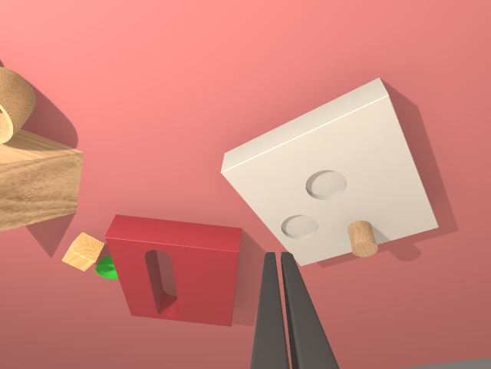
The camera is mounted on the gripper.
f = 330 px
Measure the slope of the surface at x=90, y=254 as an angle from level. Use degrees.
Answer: about 90°
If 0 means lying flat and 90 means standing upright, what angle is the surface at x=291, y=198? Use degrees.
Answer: about 0°
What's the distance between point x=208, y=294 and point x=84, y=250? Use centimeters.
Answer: about 15.0 centimetres
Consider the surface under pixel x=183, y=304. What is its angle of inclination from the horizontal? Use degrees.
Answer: about 0°
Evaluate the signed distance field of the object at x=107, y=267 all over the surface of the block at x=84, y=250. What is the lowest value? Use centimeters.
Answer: about 1.0 centimetres
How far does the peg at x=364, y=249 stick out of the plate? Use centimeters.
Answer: about 2.4 centimetres
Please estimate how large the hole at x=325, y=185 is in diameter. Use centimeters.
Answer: about 3.3 centimetres
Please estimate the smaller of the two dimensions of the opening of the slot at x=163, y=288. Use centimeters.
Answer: about 3.0 centimetres
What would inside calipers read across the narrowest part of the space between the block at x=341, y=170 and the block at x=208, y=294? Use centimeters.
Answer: about 4.1 centimetres
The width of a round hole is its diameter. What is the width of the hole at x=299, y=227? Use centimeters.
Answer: about 3.4 centimetres
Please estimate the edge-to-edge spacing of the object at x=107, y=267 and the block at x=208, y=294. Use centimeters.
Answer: about 0.7 centimetres
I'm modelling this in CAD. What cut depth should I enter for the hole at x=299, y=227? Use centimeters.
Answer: about 0.5 centimetres
